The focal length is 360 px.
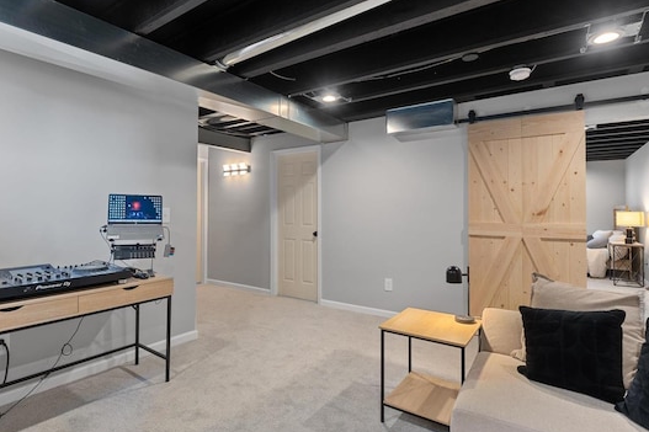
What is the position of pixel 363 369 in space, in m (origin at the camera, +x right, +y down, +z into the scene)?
(0.31, 1.25, 2.90)

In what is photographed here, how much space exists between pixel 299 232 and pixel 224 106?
7.93 feet

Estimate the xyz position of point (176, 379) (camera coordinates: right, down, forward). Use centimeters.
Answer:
(-113, 125, 268)

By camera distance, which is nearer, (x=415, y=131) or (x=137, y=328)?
(x=137, y=328)

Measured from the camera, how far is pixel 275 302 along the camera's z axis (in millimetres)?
5000

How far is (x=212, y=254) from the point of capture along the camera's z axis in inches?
240

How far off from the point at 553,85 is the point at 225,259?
194 inches

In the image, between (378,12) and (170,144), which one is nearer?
(378,12)

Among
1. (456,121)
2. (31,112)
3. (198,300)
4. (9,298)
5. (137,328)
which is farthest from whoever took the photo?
(198,300)

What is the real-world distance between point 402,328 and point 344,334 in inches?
66.6

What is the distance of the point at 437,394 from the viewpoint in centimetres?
234

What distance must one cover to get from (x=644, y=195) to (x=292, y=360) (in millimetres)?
6774

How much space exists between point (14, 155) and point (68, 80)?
69 cm

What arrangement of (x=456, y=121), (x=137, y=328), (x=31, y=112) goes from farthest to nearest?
(x=456, y=121), (x=137, y=328), (x=31, y=112)

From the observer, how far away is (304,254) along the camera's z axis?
513cm

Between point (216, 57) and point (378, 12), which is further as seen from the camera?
point (216, 57)

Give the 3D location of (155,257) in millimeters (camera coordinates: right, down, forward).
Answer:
(-1538, 381, 3197)

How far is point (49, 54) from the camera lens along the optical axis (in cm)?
213

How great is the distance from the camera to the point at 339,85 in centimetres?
334

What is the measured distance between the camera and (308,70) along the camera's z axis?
321cm

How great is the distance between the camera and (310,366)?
2958 millimetres

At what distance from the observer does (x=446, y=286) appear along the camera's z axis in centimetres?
399

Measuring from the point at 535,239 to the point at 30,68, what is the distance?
436 centimetres
